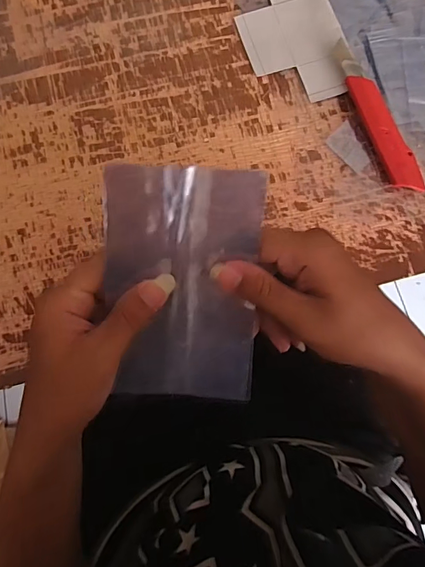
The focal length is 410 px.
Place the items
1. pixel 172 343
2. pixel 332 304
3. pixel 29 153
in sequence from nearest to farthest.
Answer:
pixel 332 304 < pixel 172 343 < pixel 29 153

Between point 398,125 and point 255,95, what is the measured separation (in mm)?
151

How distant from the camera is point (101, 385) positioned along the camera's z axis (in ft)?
0.914

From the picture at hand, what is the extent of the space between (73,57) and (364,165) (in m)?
0.330

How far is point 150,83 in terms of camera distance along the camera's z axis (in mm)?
399

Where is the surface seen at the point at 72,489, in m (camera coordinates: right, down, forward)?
(-0.113, 0.155, 0.353)

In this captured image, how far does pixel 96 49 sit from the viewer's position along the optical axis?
39.4 cm

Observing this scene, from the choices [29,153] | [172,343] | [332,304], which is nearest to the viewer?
[332,304]

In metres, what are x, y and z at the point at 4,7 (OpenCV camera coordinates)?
(-0.234, -0.310, 0.389)

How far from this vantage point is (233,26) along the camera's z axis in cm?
41.1

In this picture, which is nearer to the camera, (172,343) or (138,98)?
(172,343)

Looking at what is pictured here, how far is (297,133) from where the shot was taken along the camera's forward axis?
1.342ft

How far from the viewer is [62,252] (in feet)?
1.260

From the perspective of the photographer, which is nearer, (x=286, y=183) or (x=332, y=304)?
(x=332, y=304)

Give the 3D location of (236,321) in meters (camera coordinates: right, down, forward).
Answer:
(0.015, 0.023, 0.310)

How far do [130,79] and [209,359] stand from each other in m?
0.295

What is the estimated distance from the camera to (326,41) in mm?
403

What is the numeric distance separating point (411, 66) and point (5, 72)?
17.13 inches

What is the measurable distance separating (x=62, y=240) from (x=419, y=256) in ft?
1.141

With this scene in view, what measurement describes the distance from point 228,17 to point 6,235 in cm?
33.4

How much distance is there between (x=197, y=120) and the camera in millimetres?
401

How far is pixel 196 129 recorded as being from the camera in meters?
0.400
